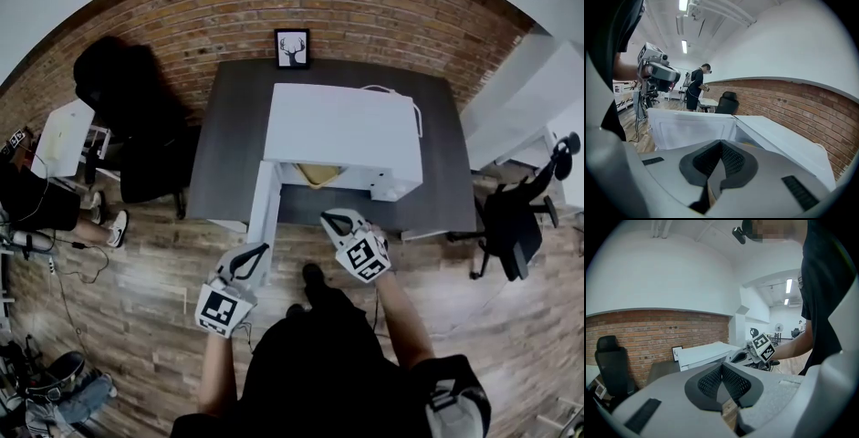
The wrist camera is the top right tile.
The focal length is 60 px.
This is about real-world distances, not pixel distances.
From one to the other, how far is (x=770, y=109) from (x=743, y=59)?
977 millimetres

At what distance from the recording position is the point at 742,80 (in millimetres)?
1167

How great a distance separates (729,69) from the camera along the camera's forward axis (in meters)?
1.36

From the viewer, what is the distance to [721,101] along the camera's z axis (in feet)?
4.89

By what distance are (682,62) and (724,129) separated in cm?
500.7

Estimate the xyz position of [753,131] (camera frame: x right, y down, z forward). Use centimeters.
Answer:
(10.7, 8.0, 20.7)

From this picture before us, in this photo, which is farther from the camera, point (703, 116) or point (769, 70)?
point (769, 70)

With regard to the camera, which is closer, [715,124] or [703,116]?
[703,116]

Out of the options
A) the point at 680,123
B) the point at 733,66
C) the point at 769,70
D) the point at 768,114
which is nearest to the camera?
the point at 680,123

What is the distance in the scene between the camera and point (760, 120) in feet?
1.06

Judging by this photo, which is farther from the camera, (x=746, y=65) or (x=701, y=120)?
(x=746, y=65)

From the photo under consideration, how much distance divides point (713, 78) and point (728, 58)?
93.0 centimetres

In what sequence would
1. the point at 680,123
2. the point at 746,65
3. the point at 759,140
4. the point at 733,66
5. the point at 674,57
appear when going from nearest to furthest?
the point at 759,140 < the point at 680,123 < the point at 746,65 < the point at 733,66 < the point at 674,57

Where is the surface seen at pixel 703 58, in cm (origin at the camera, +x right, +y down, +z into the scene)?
(-130.2, -340.5, 363.6)

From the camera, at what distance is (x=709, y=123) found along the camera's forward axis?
0.25 m

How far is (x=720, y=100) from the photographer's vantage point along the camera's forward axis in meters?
1.53

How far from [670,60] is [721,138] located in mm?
5215

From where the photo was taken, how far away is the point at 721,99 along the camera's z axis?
1507 millimetres

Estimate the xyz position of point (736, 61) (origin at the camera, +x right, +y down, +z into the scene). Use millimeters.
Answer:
(281, -1004, 1149)

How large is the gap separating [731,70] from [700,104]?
101.0cm

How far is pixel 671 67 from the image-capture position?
0.583 ft

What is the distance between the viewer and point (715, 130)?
278 millimetres

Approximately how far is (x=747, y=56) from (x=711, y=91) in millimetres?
2182
